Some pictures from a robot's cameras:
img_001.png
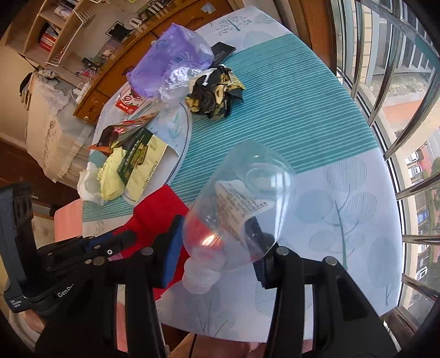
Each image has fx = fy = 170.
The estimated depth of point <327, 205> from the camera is 5.5 inches.
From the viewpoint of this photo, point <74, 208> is 35.1 inches away.
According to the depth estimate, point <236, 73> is 9.7 inches from the camera.
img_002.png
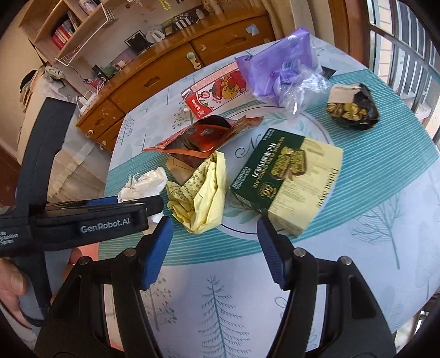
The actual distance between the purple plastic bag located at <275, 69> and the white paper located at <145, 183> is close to 9.6 inches.
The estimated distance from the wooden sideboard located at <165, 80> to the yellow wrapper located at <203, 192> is 29.2 inches.
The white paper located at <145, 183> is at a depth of 8.1 inches.
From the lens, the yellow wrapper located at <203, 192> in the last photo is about 7.2 inches away.
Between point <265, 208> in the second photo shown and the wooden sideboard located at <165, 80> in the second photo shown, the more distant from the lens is the wooden sideboard located at <165, 80> in the second photo shown.
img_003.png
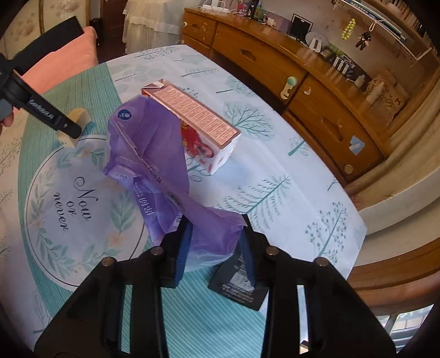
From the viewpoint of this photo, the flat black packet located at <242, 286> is 4.9 inches away.
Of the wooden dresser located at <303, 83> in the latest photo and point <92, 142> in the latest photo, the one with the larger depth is the wooden dresser located at <303, 83> in the latest photo.
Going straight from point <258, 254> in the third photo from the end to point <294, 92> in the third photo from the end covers 7.9 inches.
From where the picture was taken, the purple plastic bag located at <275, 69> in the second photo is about 8.1 inches away.
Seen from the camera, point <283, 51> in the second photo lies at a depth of 7.1 inches.
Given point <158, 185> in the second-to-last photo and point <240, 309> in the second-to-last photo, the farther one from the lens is point <158, 185> in the second-to-last photo.
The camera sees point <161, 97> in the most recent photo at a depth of 6.2 inches.
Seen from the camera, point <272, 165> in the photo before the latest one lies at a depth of 7.1 inches.
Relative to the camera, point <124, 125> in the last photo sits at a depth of 4.4 inches.
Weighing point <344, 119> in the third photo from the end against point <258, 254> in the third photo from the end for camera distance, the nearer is point <258, 254> in the third photo from the end.
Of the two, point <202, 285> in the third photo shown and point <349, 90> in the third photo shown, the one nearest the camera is point <202, 285> in the third photo shown.
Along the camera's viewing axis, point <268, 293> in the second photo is 5.8 inches out.
